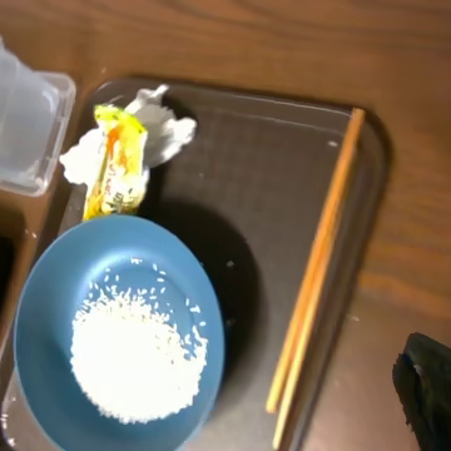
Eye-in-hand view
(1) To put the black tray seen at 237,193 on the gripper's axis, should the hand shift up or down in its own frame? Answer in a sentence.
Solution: In the gripper's own frame, pointing straight at the black tray seen at 237,193 requires the gripper to move down.
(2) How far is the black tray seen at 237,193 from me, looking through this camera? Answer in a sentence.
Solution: The black tray seen at 237,193 sits about 35.4 centimetres away.
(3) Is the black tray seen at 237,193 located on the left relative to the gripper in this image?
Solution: No
